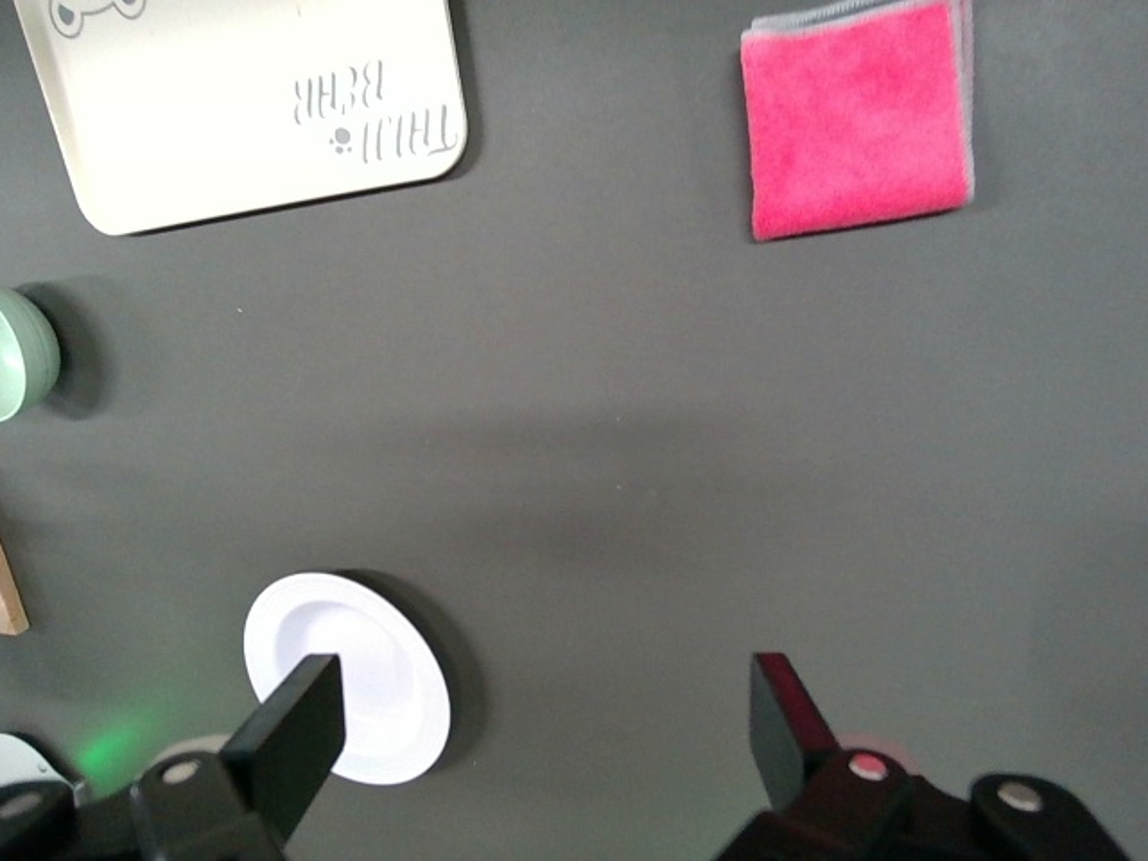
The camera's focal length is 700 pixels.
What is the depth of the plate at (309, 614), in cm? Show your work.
True span ≈ 21.8 cm
Edge pixels: (264, 591), (437, 760)
Span in the image = √((437 - 264)² + (760 - 591)²) = 242 px
Distance = focal length × true span / span in the image = 700 × 21.8 / 242 = 63.1 cm
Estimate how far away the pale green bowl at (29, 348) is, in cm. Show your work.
True span ≈ 9.6 cm
Edge pixels: (30, 302), (30, 406)
Span in the image = 406 - 302 = 104 px
Distance = focal length × true span / span in the image = 700 × 9.6 / 104 = 64.6 cm
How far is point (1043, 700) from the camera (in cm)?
47.3
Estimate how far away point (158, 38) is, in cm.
53.4
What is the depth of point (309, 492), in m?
0.624
